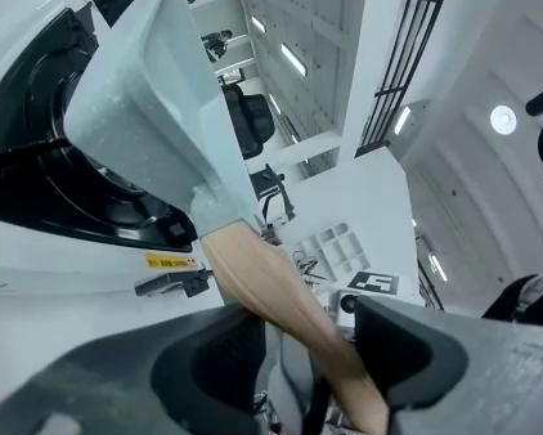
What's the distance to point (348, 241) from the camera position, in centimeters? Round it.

Approximately 314 cm.

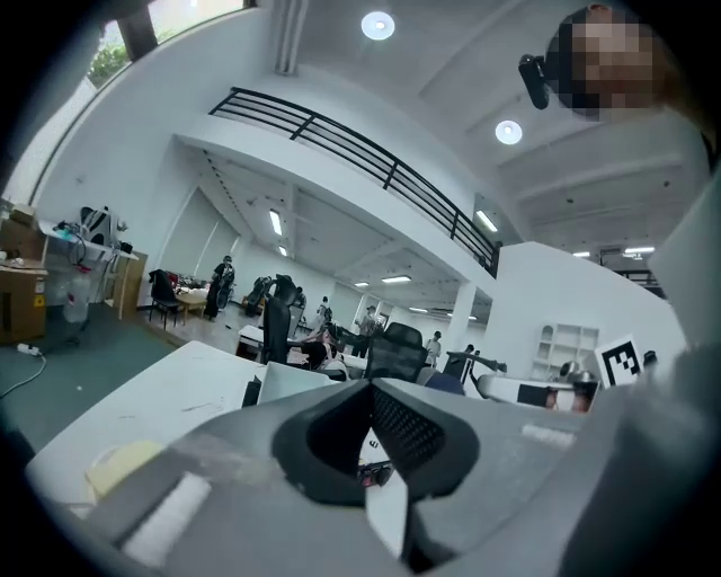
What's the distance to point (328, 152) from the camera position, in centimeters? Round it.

Approximately 199 cm.

